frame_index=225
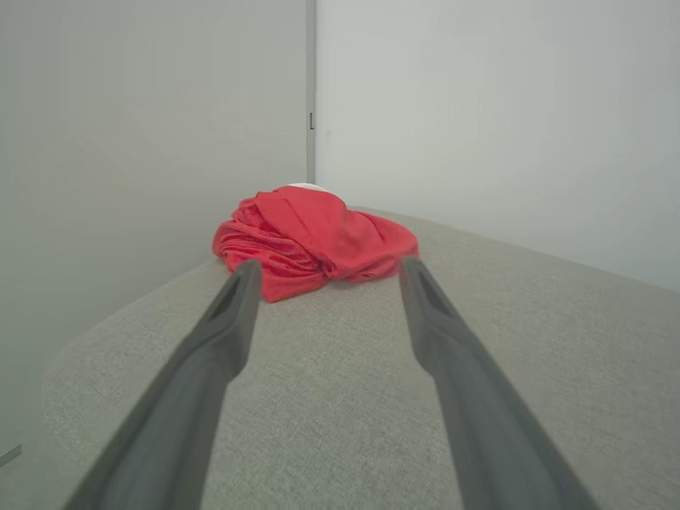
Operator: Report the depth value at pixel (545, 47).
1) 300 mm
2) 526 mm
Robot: 2)
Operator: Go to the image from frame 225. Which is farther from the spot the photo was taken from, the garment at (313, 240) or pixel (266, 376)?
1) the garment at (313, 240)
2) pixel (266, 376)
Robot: 1)
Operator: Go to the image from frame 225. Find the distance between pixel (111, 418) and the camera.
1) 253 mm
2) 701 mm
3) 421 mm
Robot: 1)
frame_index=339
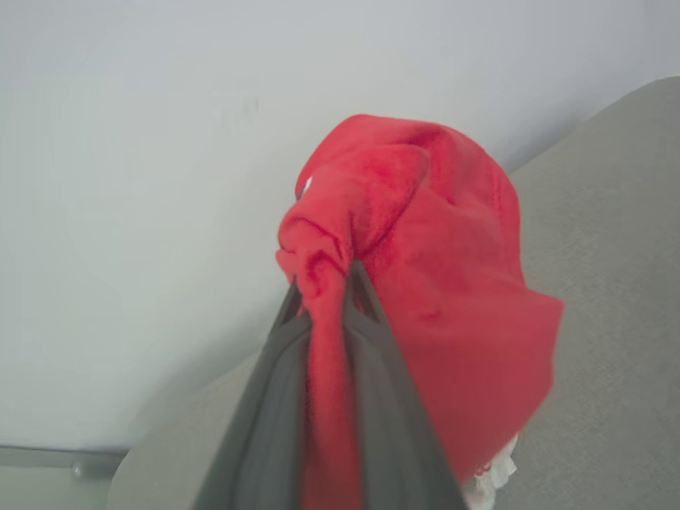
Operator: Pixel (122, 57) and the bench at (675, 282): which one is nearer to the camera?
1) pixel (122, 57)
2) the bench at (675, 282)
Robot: 1)
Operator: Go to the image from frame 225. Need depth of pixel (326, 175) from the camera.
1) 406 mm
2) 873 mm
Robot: 2)
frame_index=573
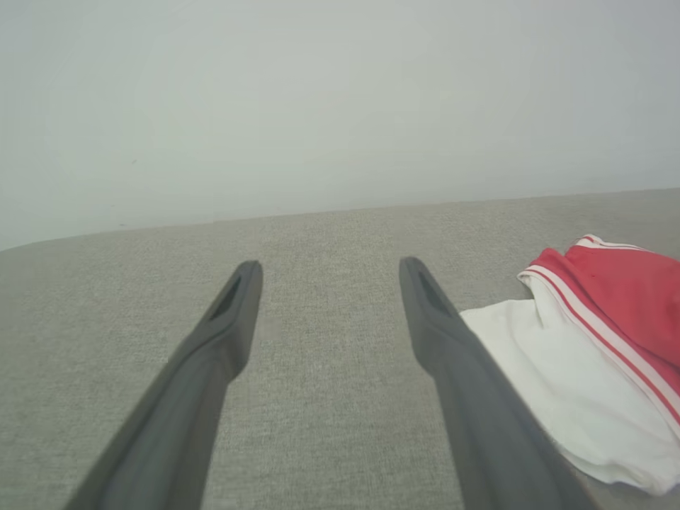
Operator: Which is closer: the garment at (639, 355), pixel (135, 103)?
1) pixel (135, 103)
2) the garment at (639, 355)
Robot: 2)
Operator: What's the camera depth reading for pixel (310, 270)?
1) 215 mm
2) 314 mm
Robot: 2)
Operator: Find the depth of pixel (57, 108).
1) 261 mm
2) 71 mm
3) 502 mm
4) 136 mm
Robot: 3)
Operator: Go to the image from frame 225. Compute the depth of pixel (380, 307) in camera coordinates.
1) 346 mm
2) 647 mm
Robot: 1)
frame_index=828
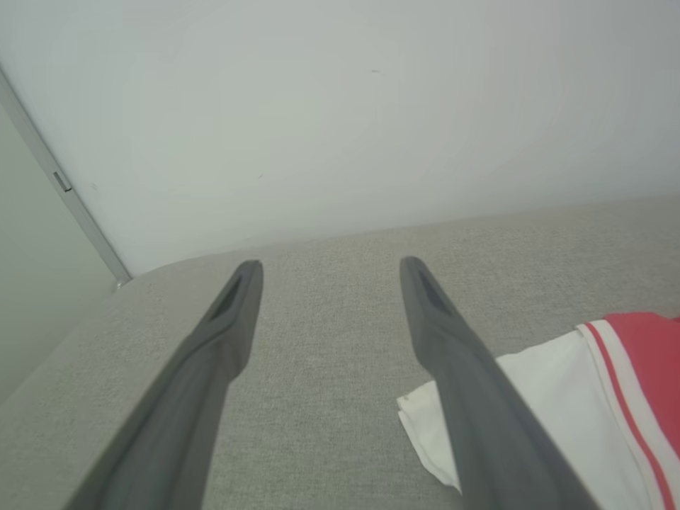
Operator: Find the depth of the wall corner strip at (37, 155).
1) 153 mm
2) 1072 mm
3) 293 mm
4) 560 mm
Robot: 4)
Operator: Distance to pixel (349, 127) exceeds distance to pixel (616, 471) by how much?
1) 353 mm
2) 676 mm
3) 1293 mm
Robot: 1)
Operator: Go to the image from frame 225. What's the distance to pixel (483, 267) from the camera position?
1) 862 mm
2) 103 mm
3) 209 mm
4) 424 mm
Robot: 4)
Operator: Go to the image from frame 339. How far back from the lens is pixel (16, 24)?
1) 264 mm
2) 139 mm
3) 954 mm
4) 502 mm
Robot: 1)
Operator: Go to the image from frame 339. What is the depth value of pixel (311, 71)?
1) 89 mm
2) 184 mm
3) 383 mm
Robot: 3)
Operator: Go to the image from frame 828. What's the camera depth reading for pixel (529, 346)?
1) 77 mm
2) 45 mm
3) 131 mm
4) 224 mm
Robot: 4)
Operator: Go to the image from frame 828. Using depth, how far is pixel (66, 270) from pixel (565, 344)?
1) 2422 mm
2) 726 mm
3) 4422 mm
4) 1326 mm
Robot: 2)
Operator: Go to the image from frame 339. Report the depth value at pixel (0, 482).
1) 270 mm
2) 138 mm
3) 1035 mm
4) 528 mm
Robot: 4)
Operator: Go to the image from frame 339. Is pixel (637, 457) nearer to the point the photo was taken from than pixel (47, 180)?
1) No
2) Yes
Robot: 2)
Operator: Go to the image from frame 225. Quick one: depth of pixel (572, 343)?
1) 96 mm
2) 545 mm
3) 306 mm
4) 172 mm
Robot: 3)
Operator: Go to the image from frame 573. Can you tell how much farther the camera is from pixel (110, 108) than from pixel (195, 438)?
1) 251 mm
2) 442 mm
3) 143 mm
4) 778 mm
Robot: 2)
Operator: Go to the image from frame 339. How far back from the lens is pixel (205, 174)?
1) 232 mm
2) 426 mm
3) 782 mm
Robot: 2)
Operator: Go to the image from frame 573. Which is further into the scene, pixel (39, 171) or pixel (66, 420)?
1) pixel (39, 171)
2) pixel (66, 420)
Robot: 1)
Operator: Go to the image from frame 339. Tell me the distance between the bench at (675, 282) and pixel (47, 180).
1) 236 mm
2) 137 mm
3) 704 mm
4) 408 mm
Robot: 3)
